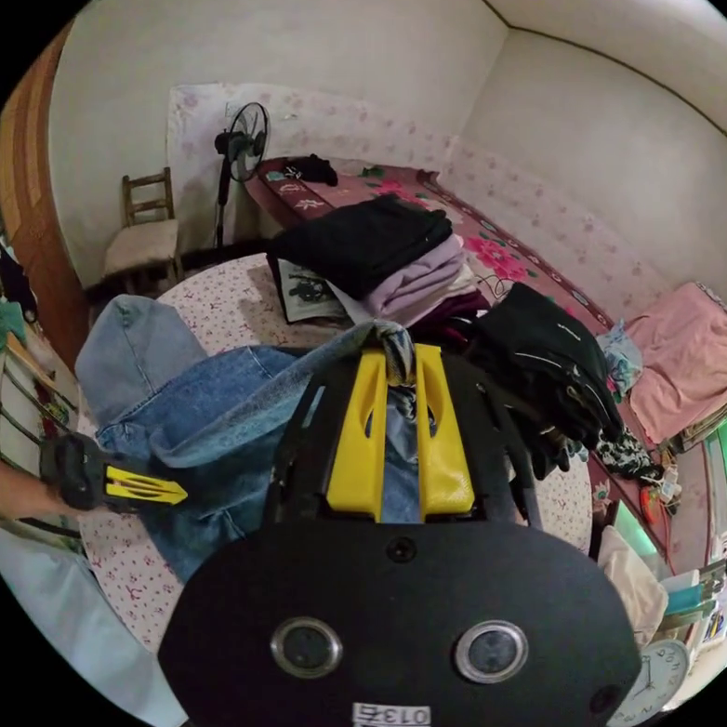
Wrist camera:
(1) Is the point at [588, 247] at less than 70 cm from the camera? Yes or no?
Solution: no
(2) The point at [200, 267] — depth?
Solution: 161 cm
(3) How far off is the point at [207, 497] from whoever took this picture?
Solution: 37 cm
